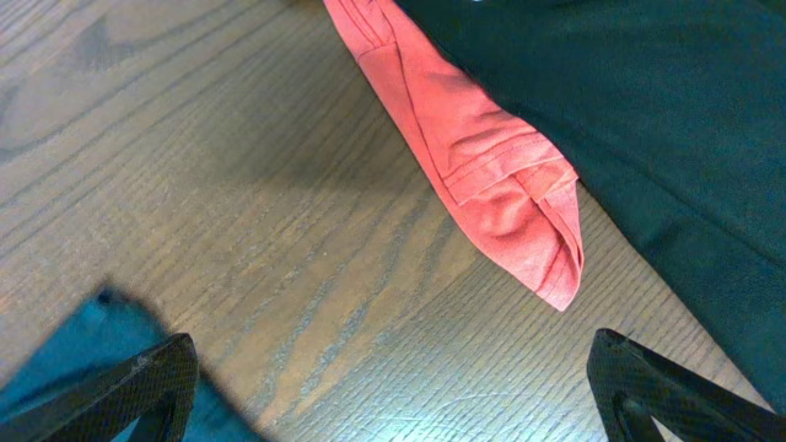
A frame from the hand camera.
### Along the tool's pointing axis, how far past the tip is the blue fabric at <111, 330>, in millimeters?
116mm.

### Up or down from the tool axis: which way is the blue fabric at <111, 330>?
Down.

